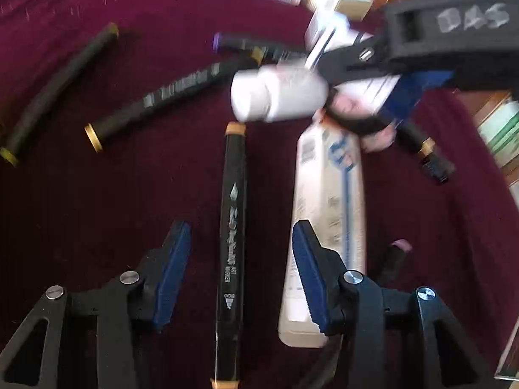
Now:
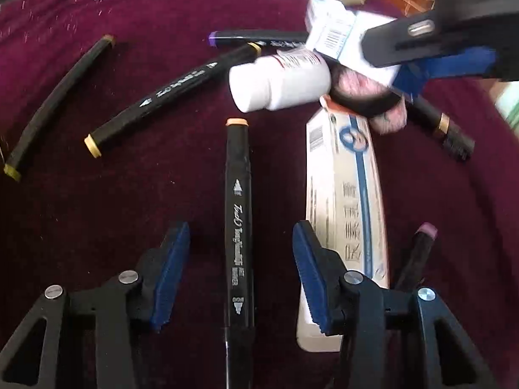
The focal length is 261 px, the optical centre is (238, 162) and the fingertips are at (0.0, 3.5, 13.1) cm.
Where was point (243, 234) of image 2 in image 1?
[237, 236]
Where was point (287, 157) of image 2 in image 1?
[280, 168]
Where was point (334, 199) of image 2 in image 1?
[320, 211]
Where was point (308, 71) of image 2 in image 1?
[306, 85]
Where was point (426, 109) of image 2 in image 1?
[412, 132]
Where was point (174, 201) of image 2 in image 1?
[172, 202]
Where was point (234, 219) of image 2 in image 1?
[229, 221]
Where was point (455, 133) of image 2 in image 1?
[437, 157]
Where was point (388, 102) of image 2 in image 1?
[379, 123]
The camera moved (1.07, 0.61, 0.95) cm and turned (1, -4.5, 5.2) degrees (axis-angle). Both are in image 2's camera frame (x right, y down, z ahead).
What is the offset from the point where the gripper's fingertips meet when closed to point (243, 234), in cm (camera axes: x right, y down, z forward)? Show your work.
Match in image 1: (237, 236)
Lens distortion: small
Without the rotation = (237, 236) rotated by (-1, 4.5, -5.2) degrees = (265, 240)
Shift in x = 265 - 243 = 22 px
Pixels from centre = 265 - 238 = 27 px
Depth = (focal length × move right - pixels from centre × move ahead) / shift = (261 × 1.07 - 27 × 0.95) / 22 = (279.27 - 25.65) / 22 = 253.62 / 22 = 11.5 cm
Right of the camera = (x - centre x) × depth / focal length = (243 - 238) × 11.5 / 261 = 0.2 cm
Down from the camera = (y - centre y) × depth / focal length = (234 - 162) × 11.5 / 261 = 3.2 cm
From the fingertips = (right, down, depth) - fingertips = (0.2, 3.2, 11.5) - (0.0, 3.5, 13.1) = (0.2, -0.3, -1.6) cm
Between the fingers? yes
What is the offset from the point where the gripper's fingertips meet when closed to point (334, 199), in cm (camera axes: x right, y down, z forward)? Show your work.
Match in image 1: (320, 211)
Lens distortion: small
Without the rotation = (320, 211) rotated by (-1, 4.5, -5.2) degrees = (348, 208)
Shift in x = 348 - 334 = 14 px
Pixels from centre = 348 - 238 = 110 px
Depth = (focal length × move right - pixels from centre × move ahead) / shift = (261 × 1.07 - 110 × 0.95) / 14 = (279.27 - 104.5) / 14 = 174.77 / 14 = 12.5 cm
Right of the camera ≈ 4.9 cm
Down from the camera ≈ 1.9 cm
From the fingertips = (right, down, depth) - fingertips = (4.9, 1.9, 12.5) - (0.0, 3.5, 13.1) = (4.9, -1.6, -0.6) cm
Between the fingers? maybe
